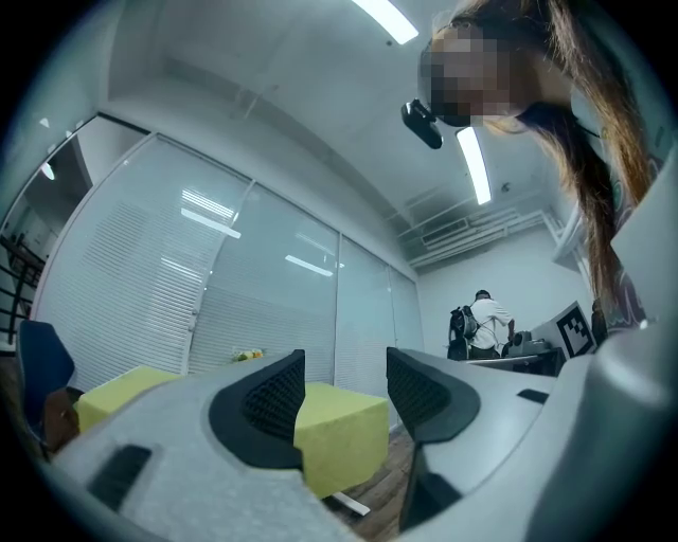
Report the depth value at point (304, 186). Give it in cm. About 173.8 cm from the camera.
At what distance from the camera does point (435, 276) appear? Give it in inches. It's about 120.0 in away.
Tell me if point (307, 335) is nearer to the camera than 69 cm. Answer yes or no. No
